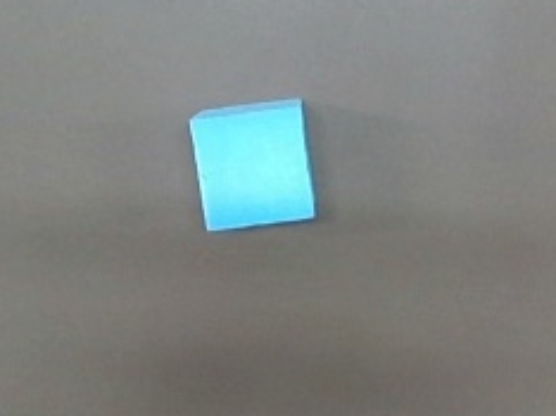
How wide must the gripper open to fit around the blue block near (250,146)?
A. 24.1 centimetres
B. 6.0 centimetres
C. 12.0 centimetres
D. 3.0 centimetres
B

